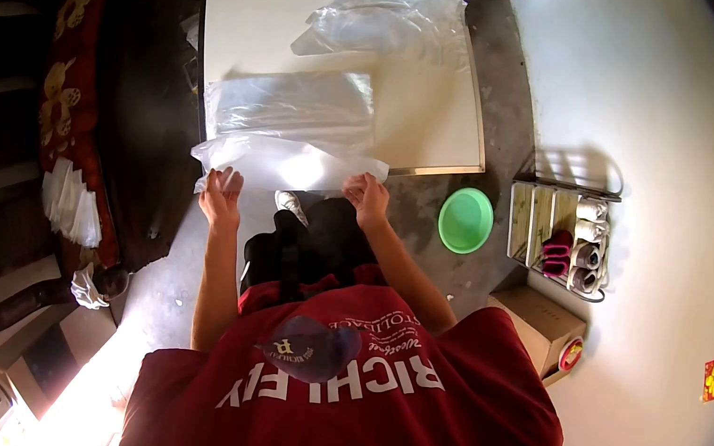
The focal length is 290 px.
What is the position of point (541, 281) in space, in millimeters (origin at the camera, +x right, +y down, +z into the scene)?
(1021, 305, 1331)

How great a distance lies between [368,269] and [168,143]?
1.217 m

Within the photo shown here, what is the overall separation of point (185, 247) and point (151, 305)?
391 millimetres

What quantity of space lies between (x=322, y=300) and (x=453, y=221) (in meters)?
1.118

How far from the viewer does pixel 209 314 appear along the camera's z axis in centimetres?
39.1

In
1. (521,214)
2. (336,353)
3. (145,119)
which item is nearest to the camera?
(336,353)

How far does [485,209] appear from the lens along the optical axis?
1378 millimetres

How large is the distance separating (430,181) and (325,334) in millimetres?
1177

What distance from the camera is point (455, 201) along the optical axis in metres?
1.381

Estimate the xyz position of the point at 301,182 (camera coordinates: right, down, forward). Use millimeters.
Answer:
(-140, -103, 713)

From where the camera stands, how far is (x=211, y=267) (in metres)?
0.433

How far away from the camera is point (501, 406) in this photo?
202 millimetres

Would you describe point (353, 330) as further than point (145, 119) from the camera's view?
No

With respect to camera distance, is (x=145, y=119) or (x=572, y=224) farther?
(x=572, y=224)

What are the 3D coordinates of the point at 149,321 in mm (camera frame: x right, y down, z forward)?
(-1105, 528, 1191)

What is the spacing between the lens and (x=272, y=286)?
1.538 feet

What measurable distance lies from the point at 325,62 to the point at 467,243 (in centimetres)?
108.5

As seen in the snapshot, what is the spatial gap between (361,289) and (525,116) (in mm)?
1550

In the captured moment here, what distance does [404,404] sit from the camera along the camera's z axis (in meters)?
0.221

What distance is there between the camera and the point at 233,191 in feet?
1.755

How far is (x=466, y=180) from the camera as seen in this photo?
1.463 m

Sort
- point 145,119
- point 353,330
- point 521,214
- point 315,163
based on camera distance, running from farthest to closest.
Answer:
1. point 521,214
2. point 145,119
3. point 315,163
4. point 353,330

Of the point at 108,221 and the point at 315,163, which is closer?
the point at 315,163
